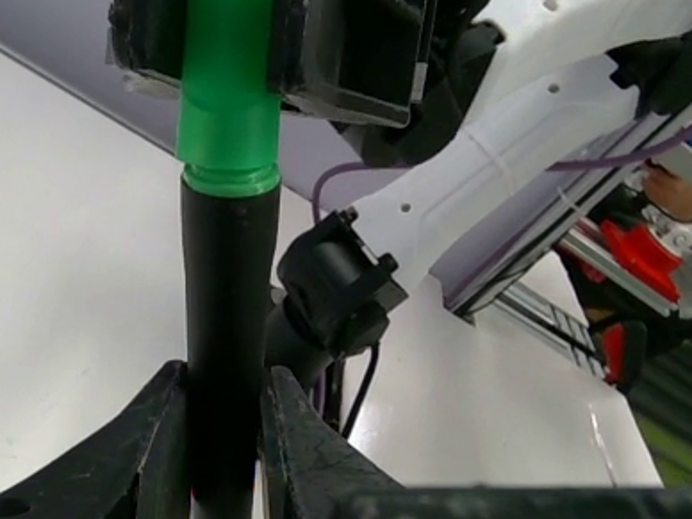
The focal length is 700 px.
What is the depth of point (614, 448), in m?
0.853
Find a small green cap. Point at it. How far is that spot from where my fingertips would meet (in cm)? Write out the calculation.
Where the fingertips would meet: at (227, 375), depth: about 14.9 cm
Small green cap: at (227, 109), depth: about 9.8 cm
Ahead = object depth - fingertip depth = 9.8 - 14.9 = -5.1 cm
Right of the fingertips: about 0.2 cm
Down from the fingertips: about -4.3 cm
Straight-line distance = sqrt(ahead^2 + right^2 + down^2) = sqrt((-5.1)^2 + 0.2^2 + (-4.3)^2) = 6.7 cm
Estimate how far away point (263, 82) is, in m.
0.098
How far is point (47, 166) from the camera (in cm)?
59.8
